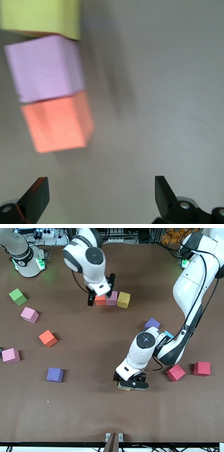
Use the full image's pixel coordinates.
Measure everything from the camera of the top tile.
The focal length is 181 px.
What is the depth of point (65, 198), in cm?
30.3
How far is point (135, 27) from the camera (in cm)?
22.7
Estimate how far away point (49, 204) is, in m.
0.31
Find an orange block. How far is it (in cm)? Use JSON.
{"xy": [59, 122], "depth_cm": 20.8}
